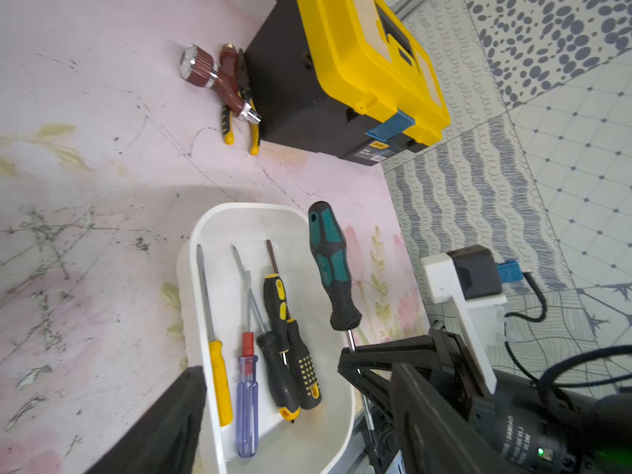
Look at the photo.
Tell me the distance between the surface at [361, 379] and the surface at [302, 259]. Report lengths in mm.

approximately 150 millimeters

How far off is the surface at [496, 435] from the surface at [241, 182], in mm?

approximately 333 millimeters

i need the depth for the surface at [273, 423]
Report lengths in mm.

approximately 295 millimeters

